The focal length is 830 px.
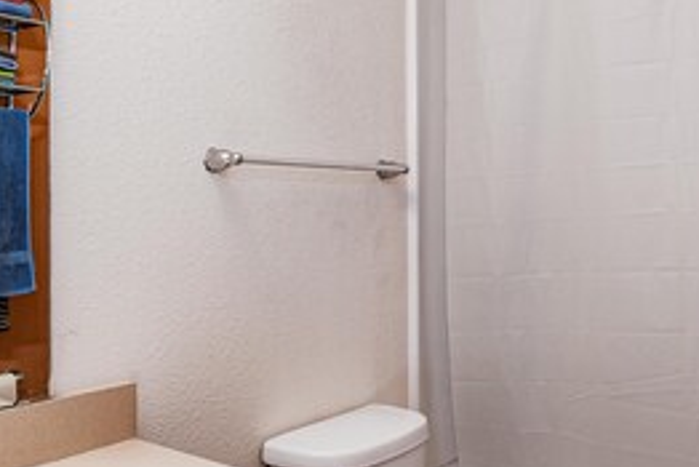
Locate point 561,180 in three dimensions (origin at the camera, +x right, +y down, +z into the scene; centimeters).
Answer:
(49, -13, 195)

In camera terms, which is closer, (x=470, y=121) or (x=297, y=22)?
(x=297, y=22)

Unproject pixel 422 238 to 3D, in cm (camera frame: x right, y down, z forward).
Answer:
(19, 1, 216)

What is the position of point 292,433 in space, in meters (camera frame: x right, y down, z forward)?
(-0.12, 0.42, 1.74)

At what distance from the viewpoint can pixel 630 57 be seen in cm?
185

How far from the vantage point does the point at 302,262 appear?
1812mm

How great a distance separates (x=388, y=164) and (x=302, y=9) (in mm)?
439

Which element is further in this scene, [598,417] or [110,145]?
[598,417]

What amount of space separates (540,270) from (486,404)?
369 mm

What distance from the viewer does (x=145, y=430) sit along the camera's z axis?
148 cm

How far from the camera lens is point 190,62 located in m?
1.54

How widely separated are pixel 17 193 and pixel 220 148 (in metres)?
0.42

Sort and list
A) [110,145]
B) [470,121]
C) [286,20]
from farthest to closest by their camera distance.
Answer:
1. [470,121]
2. [286,20]
3. [110,145]

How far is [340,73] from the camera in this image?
1.91 m

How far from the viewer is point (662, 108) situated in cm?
182

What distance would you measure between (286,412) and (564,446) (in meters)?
0.68

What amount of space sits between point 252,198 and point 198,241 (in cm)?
17

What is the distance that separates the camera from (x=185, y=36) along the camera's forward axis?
1526mm

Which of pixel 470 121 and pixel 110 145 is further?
pixel 470 121

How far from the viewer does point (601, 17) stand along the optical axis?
189 centimetres

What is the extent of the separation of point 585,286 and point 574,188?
0.23 metres

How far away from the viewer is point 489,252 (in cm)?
207

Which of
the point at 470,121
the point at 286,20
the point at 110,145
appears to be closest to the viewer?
the point at 110,145
